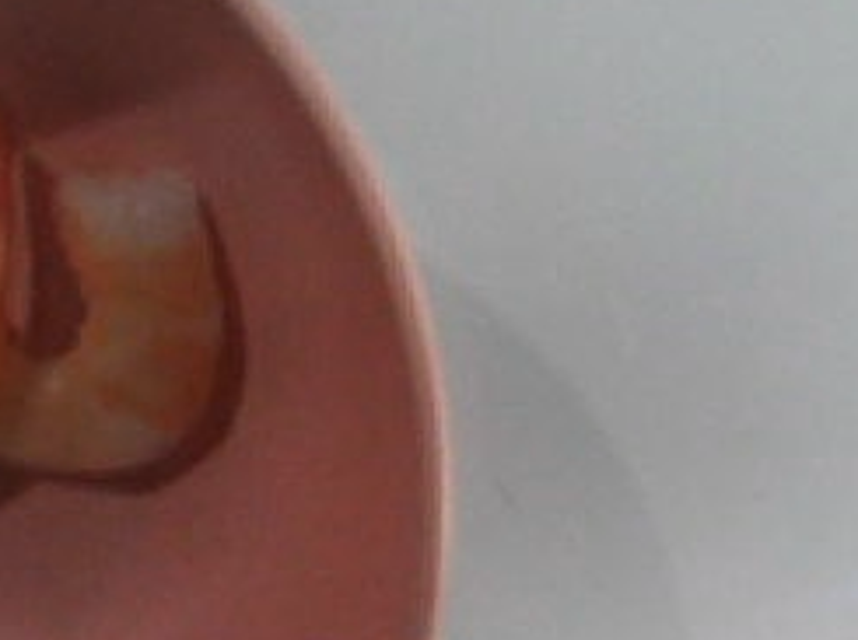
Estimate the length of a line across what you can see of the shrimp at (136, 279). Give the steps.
Real span ≈ 4.0 cm
Edge pixels: (76, 475), (171, 171)
Span in pixels = √((171 - 76)² + (475 - 171)²) = 318 px
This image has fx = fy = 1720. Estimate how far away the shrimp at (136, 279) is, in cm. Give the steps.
Depth = focal length × real span / span in pixels = 1720 × 4.0 / 318 = 21.6 cm
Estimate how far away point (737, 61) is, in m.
0.22
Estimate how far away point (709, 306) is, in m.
0.23
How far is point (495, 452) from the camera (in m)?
0.23
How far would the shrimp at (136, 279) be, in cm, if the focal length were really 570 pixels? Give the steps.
Depth = focal length × real span / span in pixels = 570 × 4.0 / 318 = 7.2 cm
